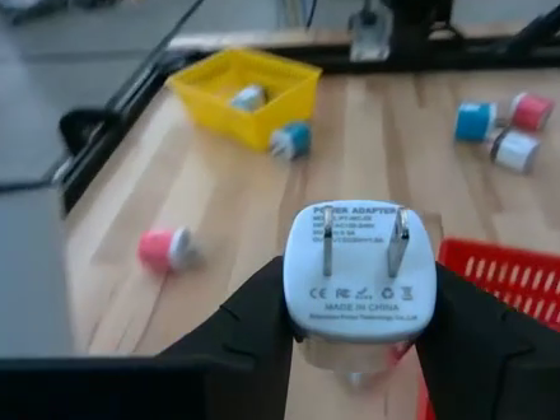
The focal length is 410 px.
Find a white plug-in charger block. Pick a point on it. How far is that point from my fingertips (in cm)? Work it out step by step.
Where the fingertips would meet: at (355, 270), depth: about 11.0 cm
White plug-in charger block: at (360, 275), depth: about 8.1 cm
Ahead = object depth - fingertip depth = 8.1 - 11.0 = -2.9 cm
Right of the fingertips: about -0.1 cm
Down from the fingertips: about -0.4 cm
Straight-line distance = sqrt(ahead^2 + right^2 + down^2) = sqrt((-2.9)^2 + (-0.1)^2 + (-0.4)^2) = 2.9 cm
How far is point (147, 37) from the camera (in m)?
3.124
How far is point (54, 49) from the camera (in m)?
3.124
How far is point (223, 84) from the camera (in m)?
0.549
